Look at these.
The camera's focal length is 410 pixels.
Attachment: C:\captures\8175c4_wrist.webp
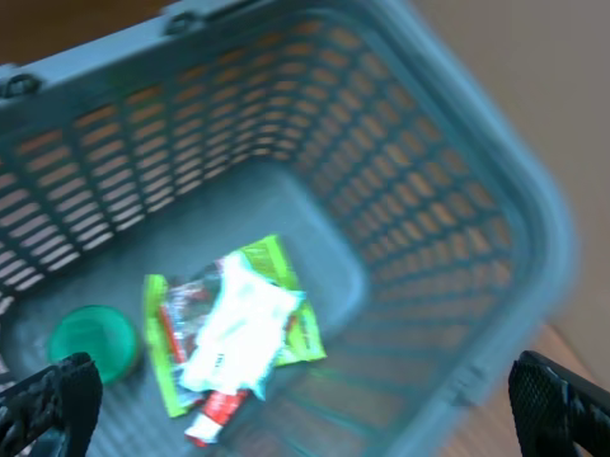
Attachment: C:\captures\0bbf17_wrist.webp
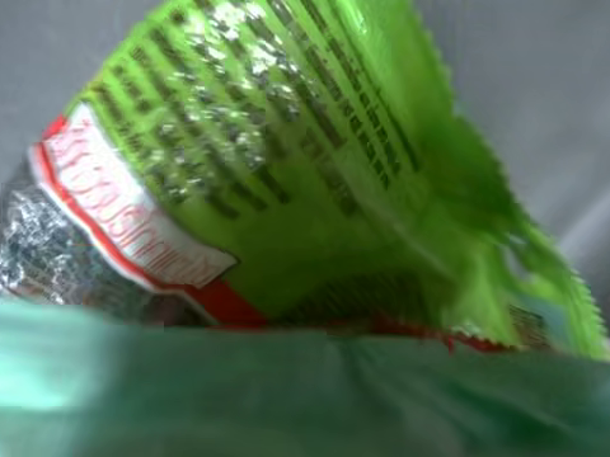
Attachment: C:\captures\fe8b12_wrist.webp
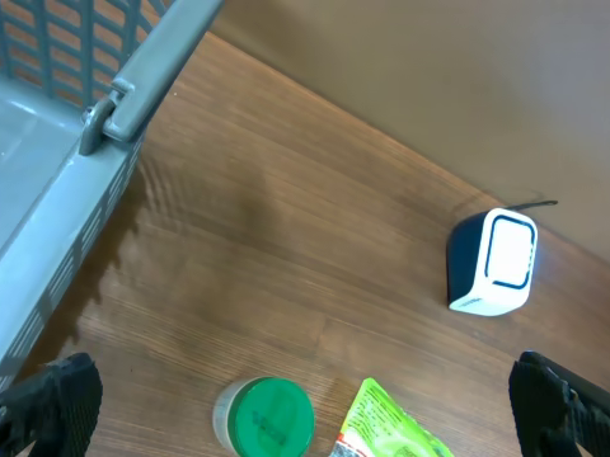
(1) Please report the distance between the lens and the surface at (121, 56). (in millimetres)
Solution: The distance between the lens and the surface at (121, 56) is 311 mm.
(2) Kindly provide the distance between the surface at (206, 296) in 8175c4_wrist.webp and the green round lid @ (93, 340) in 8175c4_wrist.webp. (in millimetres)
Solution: The straight-line distance between the surface at (206, 296) in 8175c4_wrist.webp and the green round lid @ (93, 340) in 8175c4_wrist.webp is 112 mm.
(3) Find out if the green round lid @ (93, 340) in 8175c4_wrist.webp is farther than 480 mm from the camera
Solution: no
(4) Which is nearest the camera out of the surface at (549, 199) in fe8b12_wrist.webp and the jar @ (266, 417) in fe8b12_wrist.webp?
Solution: Of the surface at (549, 199) in fe8b12_wrist.webp and the jar @ (266, 417) in fe8b12_wrist.webp, the one in front from the camera's view is the jar @ (266, 417) in fe8b12_wrist.webp.
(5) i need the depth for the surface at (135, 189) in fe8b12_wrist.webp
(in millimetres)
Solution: The range from the camera to the surface at (135, 189) in fe8b12_wrist.webp is 422 mm.
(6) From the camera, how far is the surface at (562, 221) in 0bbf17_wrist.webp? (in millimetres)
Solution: The estimated depth of the surface at (562, 221) in 0bbf17_wrist.webp from the camera is 130 mm.
